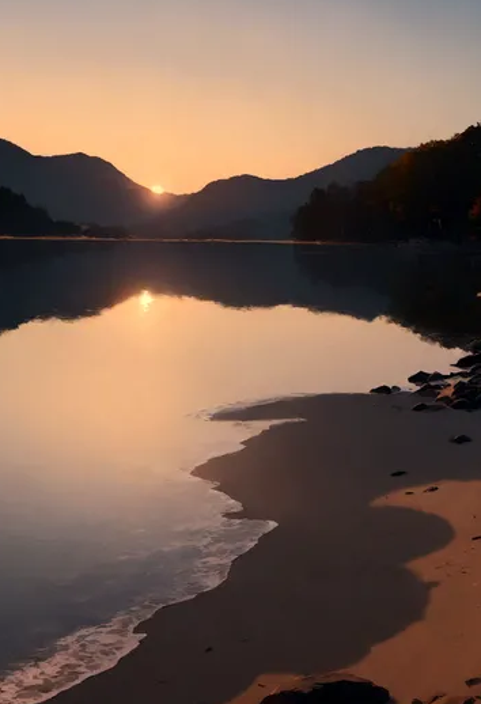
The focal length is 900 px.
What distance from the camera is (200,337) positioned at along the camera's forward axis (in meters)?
41.1

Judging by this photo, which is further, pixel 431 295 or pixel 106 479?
pixel 431 295

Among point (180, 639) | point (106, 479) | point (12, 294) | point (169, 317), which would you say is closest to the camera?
point (180, 639)

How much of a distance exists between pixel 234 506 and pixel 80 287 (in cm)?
6477

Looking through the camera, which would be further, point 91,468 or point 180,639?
point 91,468

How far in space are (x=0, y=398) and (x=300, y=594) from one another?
613 inches

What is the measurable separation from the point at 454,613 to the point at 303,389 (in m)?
16.8

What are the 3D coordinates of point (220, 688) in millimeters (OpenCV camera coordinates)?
(-184, 3180, 8670)

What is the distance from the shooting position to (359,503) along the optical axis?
1414cm

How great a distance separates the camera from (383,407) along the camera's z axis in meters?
22.2

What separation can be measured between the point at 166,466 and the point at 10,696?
840cm

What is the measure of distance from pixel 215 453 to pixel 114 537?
5363mm

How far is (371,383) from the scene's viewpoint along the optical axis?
27.1 m

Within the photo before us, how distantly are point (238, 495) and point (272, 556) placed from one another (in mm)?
3104

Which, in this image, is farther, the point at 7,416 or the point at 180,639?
the point at 7,416

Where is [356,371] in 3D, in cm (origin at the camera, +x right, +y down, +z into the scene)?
(381, 65, 2943)

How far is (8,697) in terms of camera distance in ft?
28.6

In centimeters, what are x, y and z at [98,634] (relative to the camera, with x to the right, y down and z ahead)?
(-156, 309, 1006)

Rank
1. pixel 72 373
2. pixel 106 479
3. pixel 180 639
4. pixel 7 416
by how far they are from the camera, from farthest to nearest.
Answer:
pixel 72 373 → pixel 7 416 → pixel 106 479 → pixel 180 639

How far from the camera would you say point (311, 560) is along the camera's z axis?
38.7 ft

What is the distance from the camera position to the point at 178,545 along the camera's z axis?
41.7 feet

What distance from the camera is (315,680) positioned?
26.3 ft

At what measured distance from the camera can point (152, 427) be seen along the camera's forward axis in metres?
21.0
